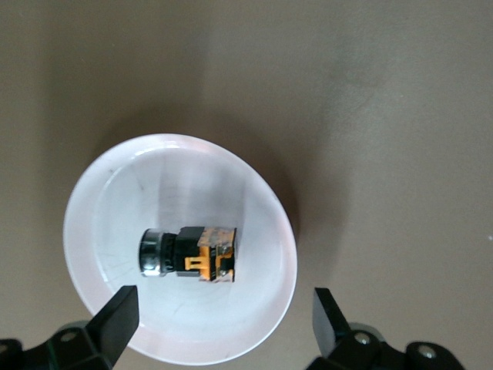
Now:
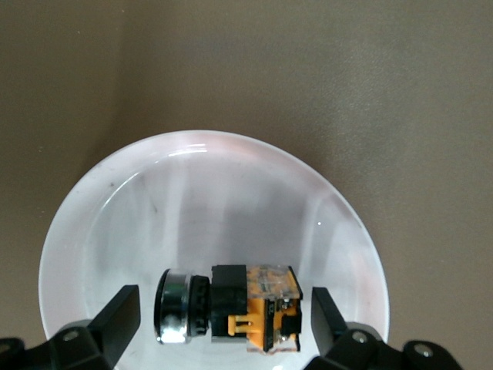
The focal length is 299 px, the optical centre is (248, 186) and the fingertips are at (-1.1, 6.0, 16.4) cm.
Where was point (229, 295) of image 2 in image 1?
[187, 245]
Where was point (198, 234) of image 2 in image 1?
[172, 205]
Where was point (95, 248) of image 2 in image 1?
[101, 216]
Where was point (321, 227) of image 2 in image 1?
[255, 201]
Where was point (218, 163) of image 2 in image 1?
[184, 156]
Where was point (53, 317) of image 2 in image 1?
[74, 263]
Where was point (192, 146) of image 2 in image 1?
[166, 143]
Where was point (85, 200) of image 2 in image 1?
[92, 182]
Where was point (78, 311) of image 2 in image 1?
[92, 260]
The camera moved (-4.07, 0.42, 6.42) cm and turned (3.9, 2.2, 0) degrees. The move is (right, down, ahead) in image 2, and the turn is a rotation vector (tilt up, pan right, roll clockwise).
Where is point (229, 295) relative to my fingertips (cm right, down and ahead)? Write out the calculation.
In image 1: (187, 245)
Lens distortion: small
Without the rotation = (187, 245) rotated by (-3.9, -2.2, 0) degrees = (174, 267)
Shift in x = 174 - 229 = -55 px
Pixels from centre = 174 - 248 = -74 px
Depth = (focal length * move right - pixels from centre * move ahead) / shift = (299 * (-4.07) - (-74) * 6.42) / (-55) = (-1216.93 - (-475.08)) / (-55) = -741.85 / (-55) = 13.5 cm
Right of the camera = (x - centre x) * depth / focal length = (229 - 248) * 13.5 / 299 = -0.9 cm
Down from the camera = (y - centre y) * depth / focal length = (295 - 186) * 13.5 / 299 = 4.9 cm
Offset = (right, down, depth) - fingertips = (-0.9, 4.9, 13.5) - (-1.1, 6.0, 16.4) = (0.2, -1.1, -2.9) cm
Would the fingertips close on that exact spot? maybe
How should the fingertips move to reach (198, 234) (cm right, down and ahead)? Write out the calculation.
In image 1: (172, 205)
Lens distortion: small
Without the rotation = (172, 205) rotated by (-3.9, -2.2, 0) degrees = (159, 226)
Shift in x = 159 - 198 = -39 px
Pixels from centre = 159 - 248 = -89 px
Depth = (focal length * move right - pixels from centre * move ahead) / shift = (299 * (-4.07) - (-89) * 6.42) / (-39) = (-1216.93 - (-571.38)) / (-39) = -645.55 / (-39) = 16.6 cm
Right of the camera = (x - centre x) * depth / focal length = (198 - 248) * 16.6 / 299 = -2.8 cm
Down from the camera = (y - centre y) * depth / focal length = (234 - 186) * 16.6 / 299 = 2.7 cm
Offset = (right, down, depth) - fingertips = (-2.8, 2.7, 16.6) - (-1.1, 6.0, 16.4) = (-1.7, -3.3, 0.2) cm
Would the fingertips close on that exact spot? no
